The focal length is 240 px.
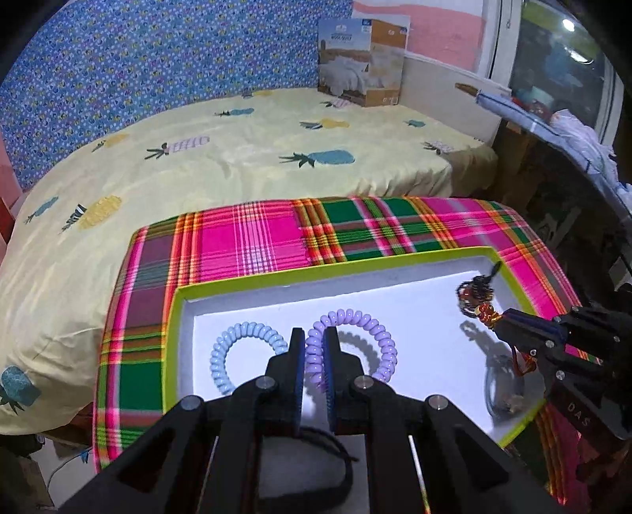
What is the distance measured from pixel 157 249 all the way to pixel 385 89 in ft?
4.42

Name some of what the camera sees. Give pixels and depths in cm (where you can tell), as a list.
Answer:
- dark beaded bracelet [474, 290]
- clear ring [499, 391]
- yellow pineapple-print bed [236, 150]: 52.4 cm
- purple spiral hair tie [369, 325]
- pale blue spiral tie [236, 348]

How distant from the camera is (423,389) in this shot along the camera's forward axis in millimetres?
138

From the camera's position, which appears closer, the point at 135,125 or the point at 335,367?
the point at 335,367

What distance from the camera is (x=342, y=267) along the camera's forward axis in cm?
16.5

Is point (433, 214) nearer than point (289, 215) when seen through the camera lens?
No

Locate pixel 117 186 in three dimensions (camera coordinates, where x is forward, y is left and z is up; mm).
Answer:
(409, 460, 200)

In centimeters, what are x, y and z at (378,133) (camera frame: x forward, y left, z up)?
(68.9, -21.8, 45.4)

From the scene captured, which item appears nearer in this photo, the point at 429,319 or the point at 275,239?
the point at 429,319

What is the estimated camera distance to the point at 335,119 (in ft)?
2.50

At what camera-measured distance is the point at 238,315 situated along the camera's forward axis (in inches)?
6.42

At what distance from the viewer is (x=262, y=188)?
1.301 feet

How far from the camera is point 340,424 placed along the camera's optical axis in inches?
2.60

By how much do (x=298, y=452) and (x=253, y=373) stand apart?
5.7 cm

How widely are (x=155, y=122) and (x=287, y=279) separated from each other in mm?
1036

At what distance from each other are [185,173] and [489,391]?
0.59 meters

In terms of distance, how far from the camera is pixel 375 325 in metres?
0.13

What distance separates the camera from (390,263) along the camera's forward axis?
0.17m
